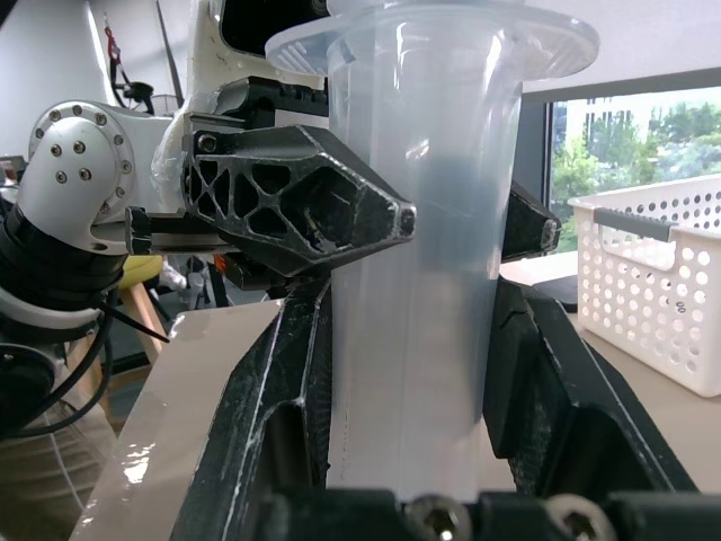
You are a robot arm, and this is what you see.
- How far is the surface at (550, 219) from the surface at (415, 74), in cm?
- approximately 4.7 centimeters
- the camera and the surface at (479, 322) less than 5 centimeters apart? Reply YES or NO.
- NO
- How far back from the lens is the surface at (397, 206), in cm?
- approximately 6.6 centimeters
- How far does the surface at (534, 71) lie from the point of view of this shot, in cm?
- approximately 8.3 centimeters
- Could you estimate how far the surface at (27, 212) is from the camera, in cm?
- approximately 20.0 centimeters
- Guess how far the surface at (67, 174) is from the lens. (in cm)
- approximately 19.2 centimeters
